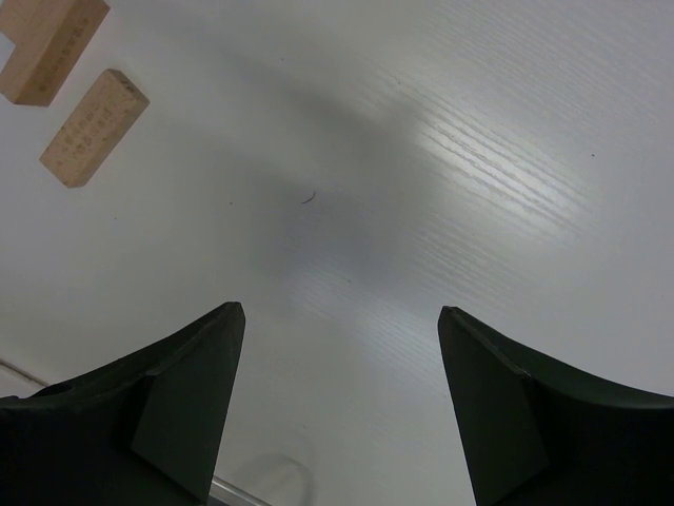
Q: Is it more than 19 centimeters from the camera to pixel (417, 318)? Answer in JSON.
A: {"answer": true}
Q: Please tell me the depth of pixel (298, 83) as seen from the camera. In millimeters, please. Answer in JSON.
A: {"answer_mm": 234}
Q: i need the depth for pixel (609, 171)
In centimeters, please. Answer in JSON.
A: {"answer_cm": 22.9}
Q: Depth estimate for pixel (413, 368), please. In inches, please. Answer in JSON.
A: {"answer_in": 11.0}
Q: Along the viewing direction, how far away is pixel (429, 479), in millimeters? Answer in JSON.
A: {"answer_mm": 305}
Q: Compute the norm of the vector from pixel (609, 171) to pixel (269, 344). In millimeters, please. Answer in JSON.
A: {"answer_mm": 234}
